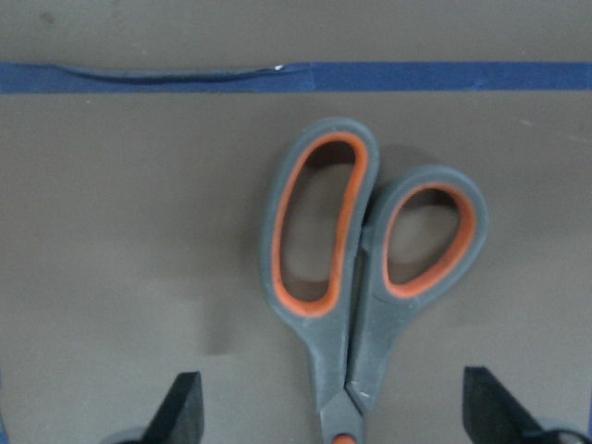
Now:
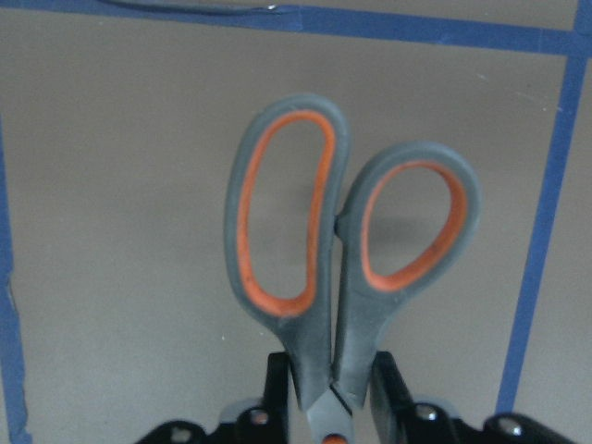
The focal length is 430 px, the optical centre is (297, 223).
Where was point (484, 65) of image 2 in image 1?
[526, 109]
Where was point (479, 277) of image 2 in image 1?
[543, 351]
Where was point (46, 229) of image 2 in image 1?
[37, 335]
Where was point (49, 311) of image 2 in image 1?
[44, 428]
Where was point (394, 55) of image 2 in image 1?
[422, 108]
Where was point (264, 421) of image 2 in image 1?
on the gripper
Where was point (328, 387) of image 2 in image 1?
moved
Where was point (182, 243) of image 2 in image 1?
[193, 339]
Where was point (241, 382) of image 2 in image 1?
out of view
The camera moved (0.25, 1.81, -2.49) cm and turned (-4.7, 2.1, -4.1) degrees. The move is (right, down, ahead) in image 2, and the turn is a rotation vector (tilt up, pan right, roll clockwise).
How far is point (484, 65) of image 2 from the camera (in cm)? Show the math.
Match in image 1: (526, 109)
Lens distortion: small
With the camera's turn undone = (526, 109) rotated by (4.7, -2.1, 4.1) degrees = (520, 89)
Parallax in x = 520 − 484 = 36 px
Pixels from centre = 520 − 297 = 223 px
Depth = (focal length × move right − pixels from centre × move ahead) ÷ parallax = (430 × 0.25 − 223 × (-2.49)) ÷ 36 = (107.5 − (-555.27)) ÷ 36 = 662.77 ÷ 36 = 18.4 cm
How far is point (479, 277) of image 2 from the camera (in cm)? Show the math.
Match in image 1: (543, 351)
Lens distortion: small
With the camera's turn undone = (543, 351) rotated by (4.7, -2.1, 4.1) degrees = (509, 327)
Parallax in y = 327 − 277 = 50 px
Pixels from centre = 327 − 223 = 104 px
Depth = (focal length × move down − pixels from centre × move ahead) ÷ parallax = (430 × 1.81 − 104 × (-2.49)) ÷ 50 = (778.3 − (-258.96)) ÷ 50 = 1037.26 ÷ 50 = 20.7 cm
